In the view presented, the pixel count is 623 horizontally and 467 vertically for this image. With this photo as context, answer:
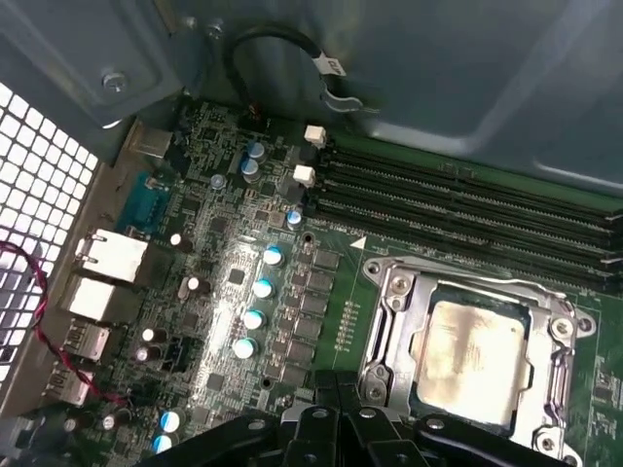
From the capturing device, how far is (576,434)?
156mm

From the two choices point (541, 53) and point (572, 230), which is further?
point (572, 230)

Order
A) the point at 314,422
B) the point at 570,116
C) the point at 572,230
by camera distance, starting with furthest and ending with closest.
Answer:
1. the point at 572,230
2. the point at 570,116
3. the point at 314,422

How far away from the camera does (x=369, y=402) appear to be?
6.11 inches

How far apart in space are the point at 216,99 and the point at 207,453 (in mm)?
161

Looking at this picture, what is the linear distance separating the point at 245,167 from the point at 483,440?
138 millimetres

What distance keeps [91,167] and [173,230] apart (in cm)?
4.6

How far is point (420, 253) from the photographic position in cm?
17.5

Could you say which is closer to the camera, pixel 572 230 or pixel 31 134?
pixel 31 134

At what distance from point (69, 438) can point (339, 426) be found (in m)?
0.122

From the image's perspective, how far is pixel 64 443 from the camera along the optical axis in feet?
0.517

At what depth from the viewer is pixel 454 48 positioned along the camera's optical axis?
0.422 ft

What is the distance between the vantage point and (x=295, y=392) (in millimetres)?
163

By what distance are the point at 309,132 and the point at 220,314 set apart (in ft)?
0.296

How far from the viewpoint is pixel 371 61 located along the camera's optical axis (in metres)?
0.146

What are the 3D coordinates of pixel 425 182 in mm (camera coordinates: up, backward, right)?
(26, -182, 55)

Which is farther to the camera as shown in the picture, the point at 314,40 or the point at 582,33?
the point at 314,40

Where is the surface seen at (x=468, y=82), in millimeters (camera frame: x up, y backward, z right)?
(58, -142, 59)

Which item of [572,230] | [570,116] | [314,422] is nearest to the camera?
[314,422]

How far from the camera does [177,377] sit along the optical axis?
0.546 ft

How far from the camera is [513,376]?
15.5cm

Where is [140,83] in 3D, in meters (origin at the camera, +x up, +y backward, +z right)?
(0.053, -0.131, -0.058)

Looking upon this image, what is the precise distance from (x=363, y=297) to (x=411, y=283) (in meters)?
0.022
